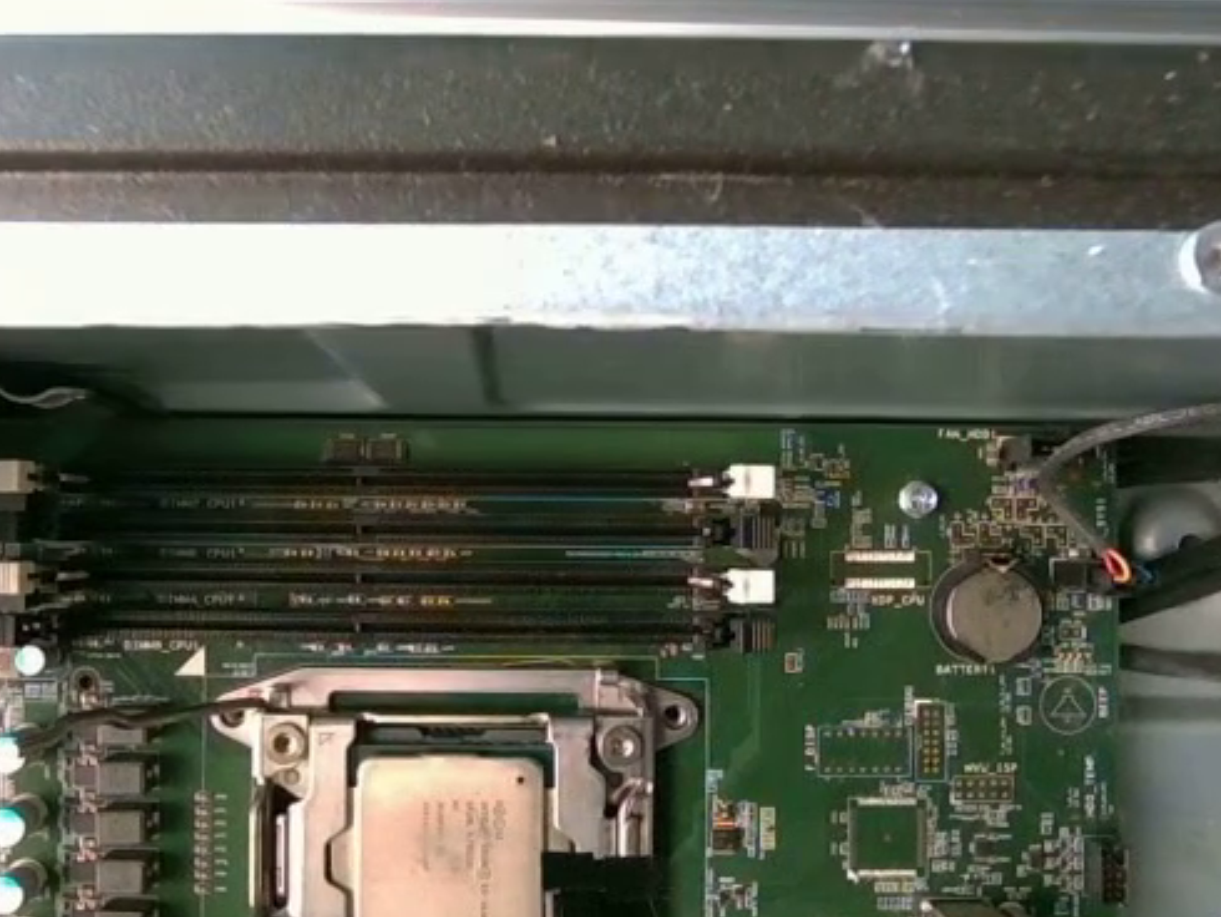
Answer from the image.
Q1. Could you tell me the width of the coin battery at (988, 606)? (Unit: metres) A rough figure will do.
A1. 0.02 metres wide.

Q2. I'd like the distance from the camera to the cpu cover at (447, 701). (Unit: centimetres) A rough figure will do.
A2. The camera is 21 centimetres from the cpu cover at (447, 701).

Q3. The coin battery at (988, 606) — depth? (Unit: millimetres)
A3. Roughly 204 millimetres from the viewpoint.

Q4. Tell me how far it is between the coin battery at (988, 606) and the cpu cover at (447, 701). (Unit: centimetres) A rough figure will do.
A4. The distance is about 11 centimetres.

